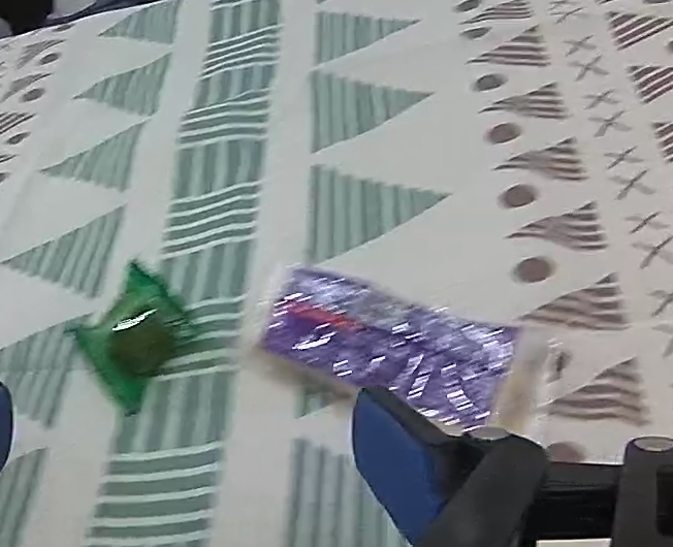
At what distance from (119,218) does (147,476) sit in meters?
0.174

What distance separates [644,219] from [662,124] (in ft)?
0.227

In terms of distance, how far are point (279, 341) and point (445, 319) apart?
70 mm

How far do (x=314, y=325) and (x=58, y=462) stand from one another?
12.9 cm

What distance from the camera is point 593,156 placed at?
0.381m

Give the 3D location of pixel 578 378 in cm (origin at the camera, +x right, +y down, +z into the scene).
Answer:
(10.0, 4.3, 30.4)

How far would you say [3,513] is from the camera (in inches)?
11.93

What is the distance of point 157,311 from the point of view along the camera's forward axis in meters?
0.337

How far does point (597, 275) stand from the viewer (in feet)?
1.096

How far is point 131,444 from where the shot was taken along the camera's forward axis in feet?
1.058

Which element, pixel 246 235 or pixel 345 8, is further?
pixel 345 8

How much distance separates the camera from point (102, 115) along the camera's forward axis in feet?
1.660

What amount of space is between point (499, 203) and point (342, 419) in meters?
0.134

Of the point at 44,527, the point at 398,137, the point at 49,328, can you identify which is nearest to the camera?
the point at 44,527

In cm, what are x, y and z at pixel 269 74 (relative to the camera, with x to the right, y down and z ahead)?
(-4.1, -12.9, 48.9)

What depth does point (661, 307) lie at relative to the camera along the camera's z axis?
31.5 centimetres

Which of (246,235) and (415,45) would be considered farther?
(415,45)

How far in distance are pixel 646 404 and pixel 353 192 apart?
0.613ft

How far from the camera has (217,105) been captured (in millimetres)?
479

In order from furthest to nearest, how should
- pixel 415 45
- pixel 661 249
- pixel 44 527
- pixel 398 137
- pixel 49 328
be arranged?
pixel 415 45 > pixel 398 137 > pixel 49 328 > pixel 661 249 > pixel 44 527

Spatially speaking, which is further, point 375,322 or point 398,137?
point 398,137

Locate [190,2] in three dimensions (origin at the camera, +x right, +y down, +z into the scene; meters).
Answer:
(-0.112, -0.216, 0.578)

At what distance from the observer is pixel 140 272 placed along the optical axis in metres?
0.349
